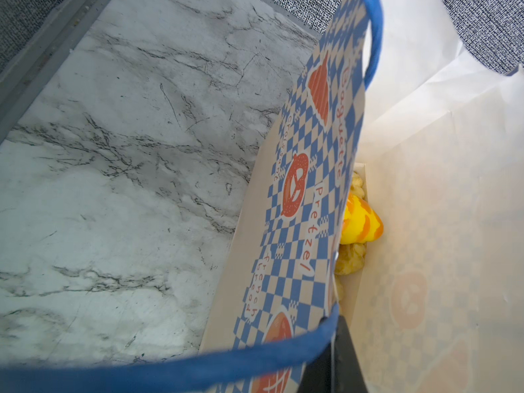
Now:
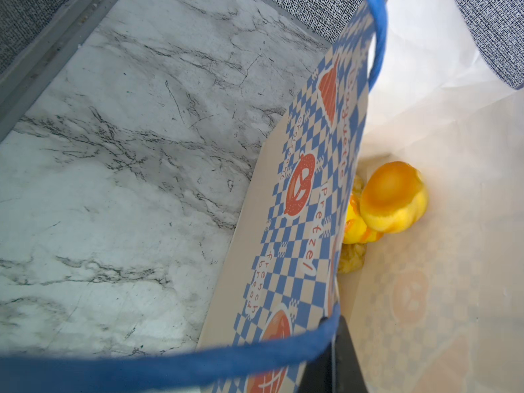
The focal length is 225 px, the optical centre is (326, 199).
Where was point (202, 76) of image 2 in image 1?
[197, 77]
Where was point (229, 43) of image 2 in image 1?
[224, 43]
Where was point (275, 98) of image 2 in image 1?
[273, 98]
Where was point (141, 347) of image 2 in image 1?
[142, 355]
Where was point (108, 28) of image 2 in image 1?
[99, 32]
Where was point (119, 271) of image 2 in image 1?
[118, 279]
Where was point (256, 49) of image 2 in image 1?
[252, 48]
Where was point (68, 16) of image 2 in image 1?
[59, 20]
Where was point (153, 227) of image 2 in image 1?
[152, 234]
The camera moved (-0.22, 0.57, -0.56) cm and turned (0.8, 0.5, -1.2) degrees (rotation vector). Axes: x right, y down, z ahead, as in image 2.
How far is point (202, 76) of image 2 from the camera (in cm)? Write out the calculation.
Match in image 1: (197, 77)
Lens distortion: small, but non-square pixels can throw off triangulation
Depth by eye ≈ 32.2 cm
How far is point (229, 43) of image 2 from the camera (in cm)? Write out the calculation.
Match in image 1: (224, 43)
Lens distortion: small, but non-square pixels can throw off triangulation
Depth by eye ≈ 35.4 cm
